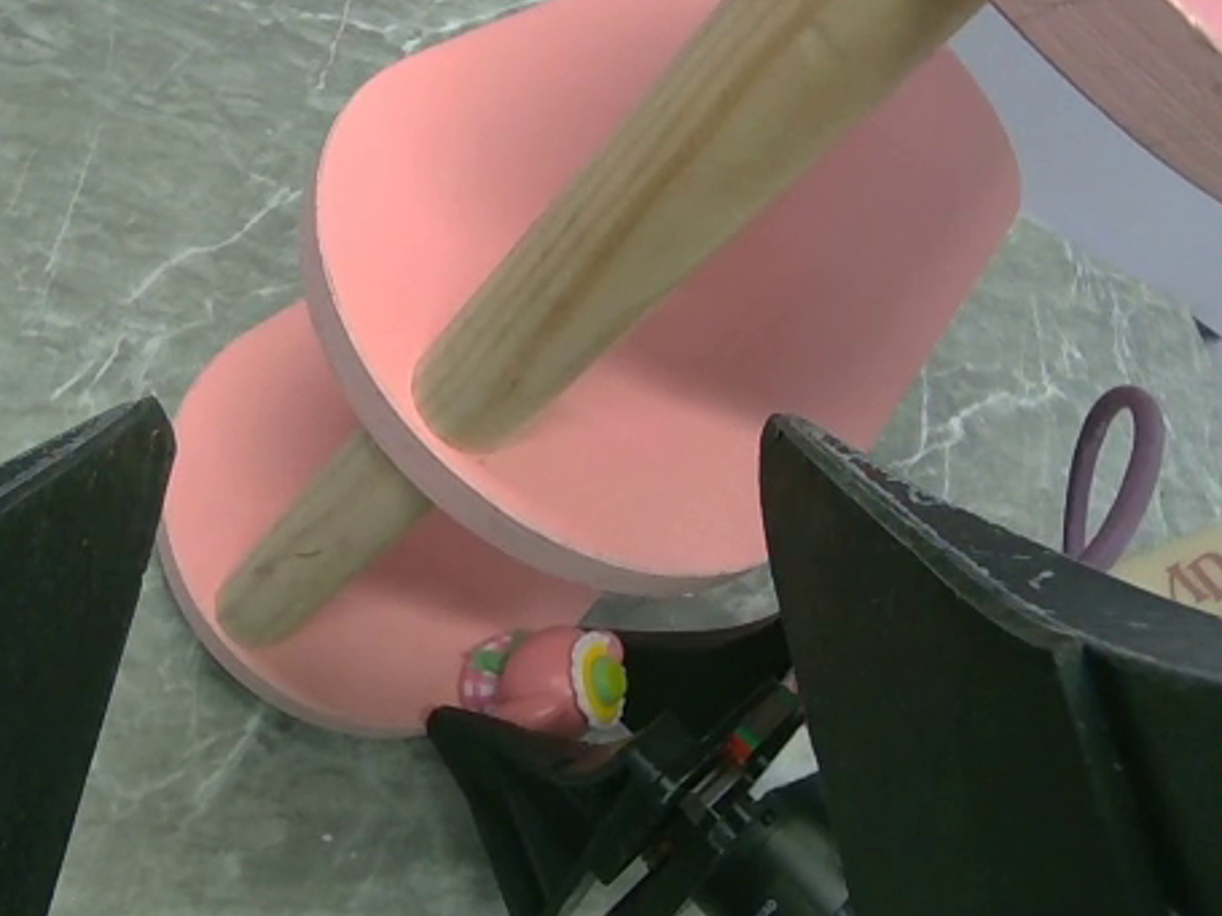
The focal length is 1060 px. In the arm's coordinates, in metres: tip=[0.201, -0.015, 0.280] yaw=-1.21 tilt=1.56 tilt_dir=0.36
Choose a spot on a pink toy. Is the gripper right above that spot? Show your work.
Pink toy: pixel (554, 680)
Spot straight below the gripper: (76, 819)
Gap right in the picture ≈ 0.130 m
Gap up in the picture ≈ 0.044 m
Picture right, in the arm's axes = (cos(yaw), sin(yaw)) = (cos(-1.21), sin(-1.21)) = (0.353, -0.936)
Picture up, in the arm's axes = (-sin(yaw), cos(yaw)) = (0.936, 0.353)
Move = gap right × picture right + gap up × picture up = 0.130 × (0.353, -0.936) + 0.044 × (0.936, 0.353) = (0.087, -0.106) m
Target = tip + move = (0.201, -0.015) + (0.087, -0.106) = (0.288, -0.121) m
Distance to move = √(0.087² + (-0.106)²) = 0.137 m
Lined up (within 0.02 m)? 0.137 ≥ 0.02, so no
